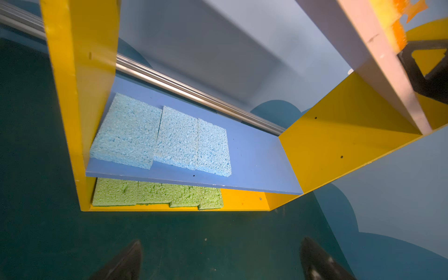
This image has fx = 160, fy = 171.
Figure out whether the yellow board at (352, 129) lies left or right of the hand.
right

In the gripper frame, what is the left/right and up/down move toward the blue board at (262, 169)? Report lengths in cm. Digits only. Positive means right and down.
(10.9, 12.3)

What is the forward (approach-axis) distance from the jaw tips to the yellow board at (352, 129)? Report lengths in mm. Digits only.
292

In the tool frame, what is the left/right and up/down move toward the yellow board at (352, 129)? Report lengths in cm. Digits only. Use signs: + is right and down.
(31.7, 3.0)

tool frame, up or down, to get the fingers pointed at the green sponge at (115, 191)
down

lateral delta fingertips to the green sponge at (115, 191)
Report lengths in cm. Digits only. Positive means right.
-19.6

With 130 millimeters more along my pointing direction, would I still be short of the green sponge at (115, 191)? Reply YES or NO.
YES

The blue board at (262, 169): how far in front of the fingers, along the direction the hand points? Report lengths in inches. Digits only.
10.9

